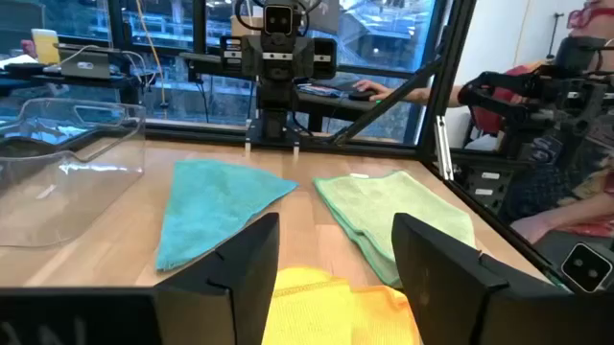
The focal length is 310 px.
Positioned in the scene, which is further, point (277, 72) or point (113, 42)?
point (113, 42)

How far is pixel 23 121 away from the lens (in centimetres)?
51.0

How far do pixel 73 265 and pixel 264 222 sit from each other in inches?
12.68

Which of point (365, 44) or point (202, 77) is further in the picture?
point (365, 44)

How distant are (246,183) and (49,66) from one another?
189.9 cm

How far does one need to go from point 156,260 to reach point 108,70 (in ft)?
6.013

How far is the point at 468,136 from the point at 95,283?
364.9cm

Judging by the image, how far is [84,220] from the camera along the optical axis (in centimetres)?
37.0

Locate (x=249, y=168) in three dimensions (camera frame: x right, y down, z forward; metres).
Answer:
(-0.108, -0.013, 0.562)

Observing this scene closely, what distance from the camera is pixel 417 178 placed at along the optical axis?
0.641m

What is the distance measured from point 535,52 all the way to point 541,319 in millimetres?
3674

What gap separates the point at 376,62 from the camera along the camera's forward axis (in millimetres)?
3430

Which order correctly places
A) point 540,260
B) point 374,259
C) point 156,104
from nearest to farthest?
point 374,259 < point 540,260 < point 156,104

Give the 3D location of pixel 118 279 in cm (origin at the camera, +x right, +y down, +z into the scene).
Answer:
(-18.7, 10.2, 30.1)

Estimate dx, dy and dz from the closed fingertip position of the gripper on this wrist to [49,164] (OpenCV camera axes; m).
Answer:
(-0.263, -0.030, 0.189)

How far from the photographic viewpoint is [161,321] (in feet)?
0.115

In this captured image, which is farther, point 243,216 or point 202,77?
point 202,77

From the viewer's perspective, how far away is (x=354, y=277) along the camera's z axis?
343 mm

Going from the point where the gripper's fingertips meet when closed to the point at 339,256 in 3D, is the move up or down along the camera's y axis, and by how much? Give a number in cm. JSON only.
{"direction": "down", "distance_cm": 7.9}

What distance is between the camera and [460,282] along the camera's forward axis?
66mm

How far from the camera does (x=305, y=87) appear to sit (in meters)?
1.101

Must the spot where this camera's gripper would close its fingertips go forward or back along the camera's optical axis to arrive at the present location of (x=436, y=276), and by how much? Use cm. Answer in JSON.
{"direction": "back", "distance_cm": 3.3}

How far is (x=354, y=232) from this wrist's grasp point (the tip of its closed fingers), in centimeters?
31.8

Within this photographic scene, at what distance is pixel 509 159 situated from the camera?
2.486 feet

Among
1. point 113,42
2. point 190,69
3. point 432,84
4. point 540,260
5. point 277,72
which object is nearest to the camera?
point 540,260

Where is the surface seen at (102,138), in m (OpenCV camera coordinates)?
(-0.426, -0.076, 0.631)

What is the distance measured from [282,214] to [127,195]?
230 millimetres
